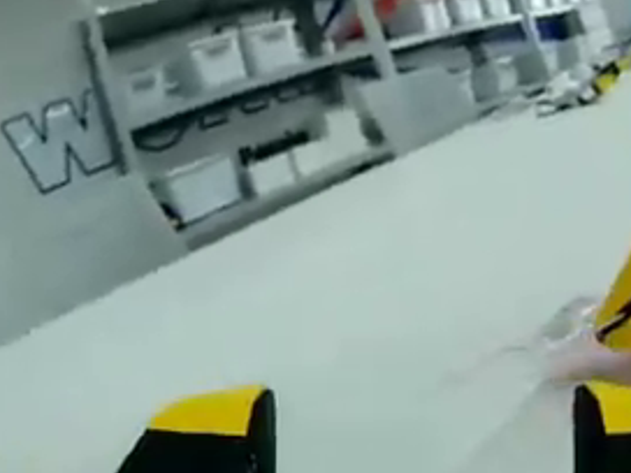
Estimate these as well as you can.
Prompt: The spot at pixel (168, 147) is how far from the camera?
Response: 7.7 ft

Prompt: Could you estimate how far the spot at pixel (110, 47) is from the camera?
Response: 7.4 ft

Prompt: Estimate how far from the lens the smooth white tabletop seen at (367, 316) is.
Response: 1.4 ft

